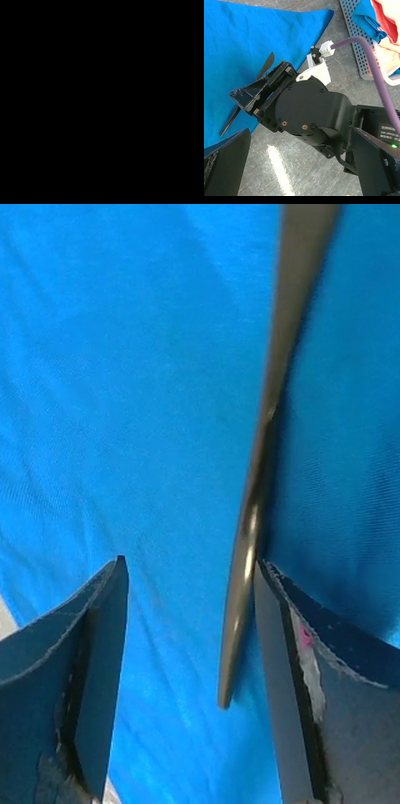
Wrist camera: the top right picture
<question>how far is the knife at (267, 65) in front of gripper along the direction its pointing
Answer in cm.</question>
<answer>24.6cm in the pointing direction.</answer>
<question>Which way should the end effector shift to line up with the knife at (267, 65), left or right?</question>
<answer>I'd say left.</answer>
